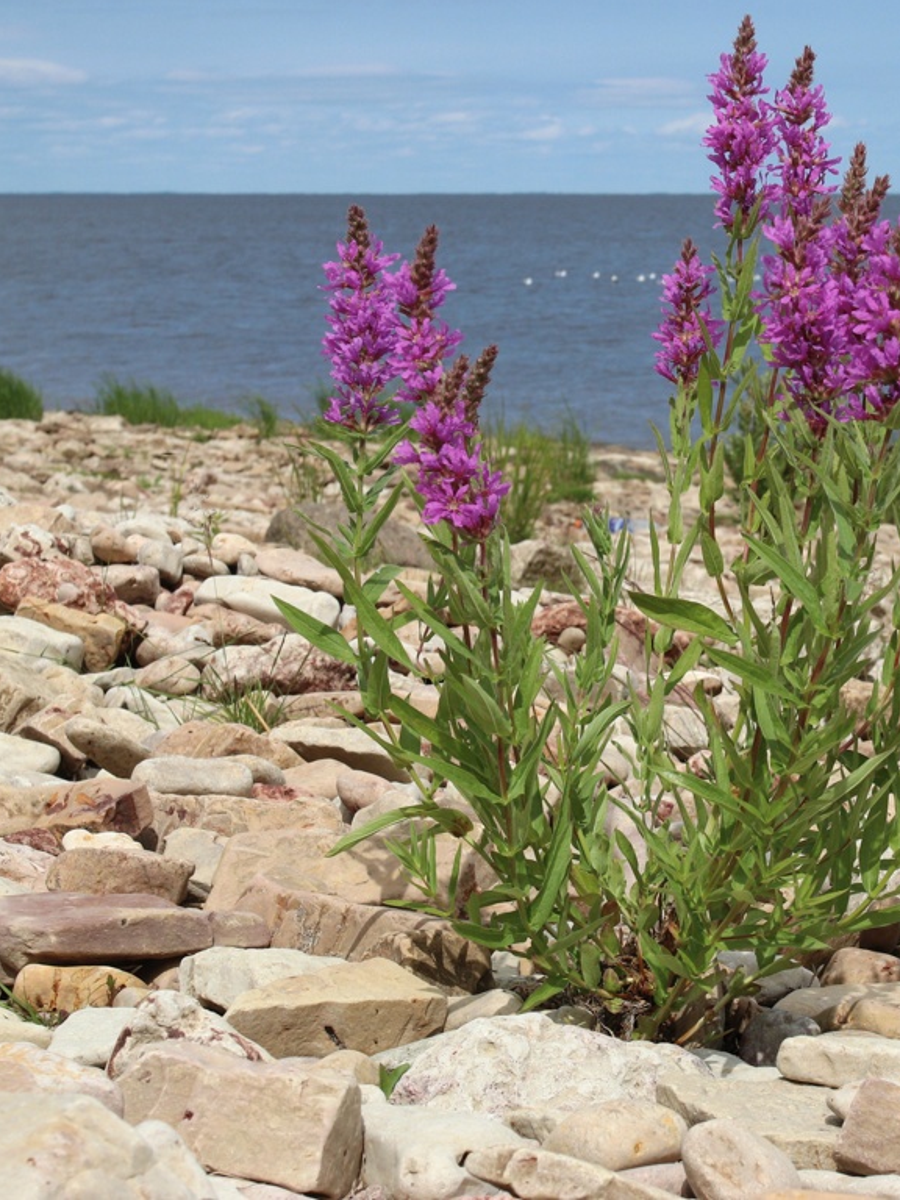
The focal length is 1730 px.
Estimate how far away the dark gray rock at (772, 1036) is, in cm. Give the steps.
Endpoints: (741, 1032), (821, 1032)
True size ≈ 15.8 cm
Size in pixels = 821 − 741 = 80 px
Depth = focal length × true size ÷ size in pixels = 1730 × 15.8 ÷ 80 = 341.7 cm
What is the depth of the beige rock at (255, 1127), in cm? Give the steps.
Endpoints: (118, 1084), (363, 1139)
True size ≈ 37.0 cm
Size in pixels = √((363 − 118)² + (1139 − 1084)²) = 251 px
Depth = focal length × true size ÷ size in pixels = 1730 × 37.0 ÷ 251 = 255.0 cm
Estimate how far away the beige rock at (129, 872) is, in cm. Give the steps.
Endpoints: (50, 864), (188, 880)
True size ≈ 29.3 cm
Size in pixels = √((188 − 50)² + (880 − 864)²) = 139 px
Depth = focal length × true size ÷ size in pixels = 1730 × 29.3 ÷ 139 = 364.7 cm
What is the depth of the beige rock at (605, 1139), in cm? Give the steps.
Endpoints: (544, 1138), (681, 1149)
True size ≈ 21.7 cm
Size in pixels = √((681 − 544)² + (1149 − 1138)²) = 137 px
Depth = focal length × true size ÷ size in pixels = 1730 × 21.7 ÷ 137 = 274.0 cm
